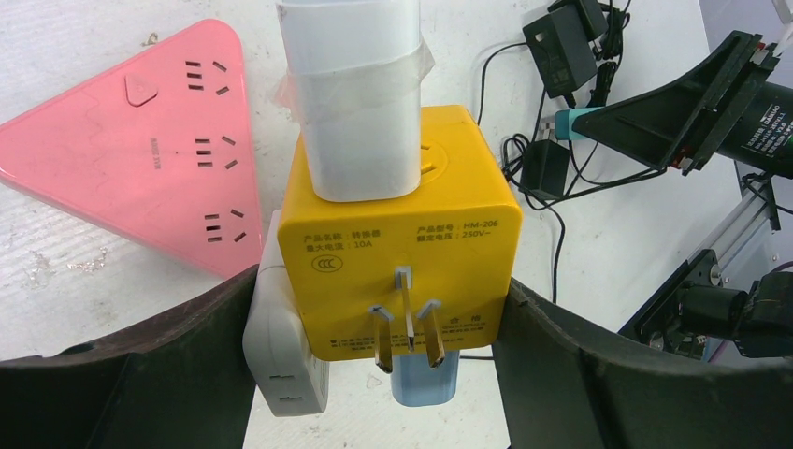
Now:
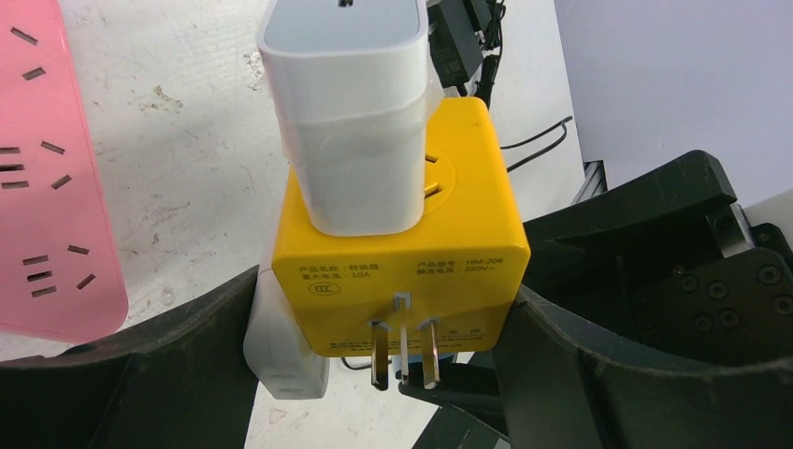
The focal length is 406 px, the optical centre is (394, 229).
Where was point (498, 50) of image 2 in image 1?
[618, 58]
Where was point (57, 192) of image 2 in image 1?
[228, 171]
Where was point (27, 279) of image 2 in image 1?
[206, 229]
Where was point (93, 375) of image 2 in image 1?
on the gripper
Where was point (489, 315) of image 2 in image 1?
moved
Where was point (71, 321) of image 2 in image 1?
[229, 263]
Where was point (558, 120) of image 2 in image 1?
hidden
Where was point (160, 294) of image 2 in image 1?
hidden
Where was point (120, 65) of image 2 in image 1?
[275, 85]
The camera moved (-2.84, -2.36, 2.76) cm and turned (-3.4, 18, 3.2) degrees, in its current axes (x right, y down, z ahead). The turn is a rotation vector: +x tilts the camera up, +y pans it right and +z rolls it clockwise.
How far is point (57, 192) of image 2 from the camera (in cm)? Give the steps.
In image 1: (228, 171)
Lens distortion: small
Corrected for the turn = (228, 171) rotated by (3.4, -18, -3.2) degrees = (42, 146)
Disparity in y = 146 - 192 = -46 px
Pixels from centre = 146 - 229 = -83 px
Depth = (focal length × move down - pixels from centre × move ahead) / disparity = (406 × (-2.36) - (-83) × 2.76) / (-46) = (-958.16 - (-229.08)) / (-46) = -729.08 / (-46) = 15.8 cm
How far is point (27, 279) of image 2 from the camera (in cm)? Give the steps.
In image 1: (206, 229)
Lens distortion: small
Corrected for the turn = (206, 229) rotated by (3.4, -18, -3.2) degrees = (17, 219)
Disparity in y = 219 - 279 = -60 px
Pixels from centre = 219 - 229 = -10 px
Depth = (focal length × move down - pixels from centre × move ahead) / disparity = (406 × (-2.36) - (-10) × 2.76) / (-60) = (-958.16 - (-27.6)) / (-60) = -930.56 / (-60) = 15.5 cm
